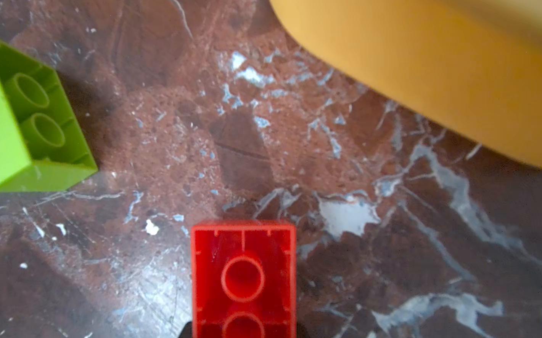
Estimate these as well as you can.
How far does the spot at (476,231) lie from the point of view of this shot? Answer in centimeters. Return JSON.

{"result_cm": 10.0}

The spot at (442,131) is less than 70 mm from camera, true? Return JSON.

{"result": false}

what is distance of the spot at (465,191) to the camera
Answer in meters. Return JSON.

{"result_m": 0.100}

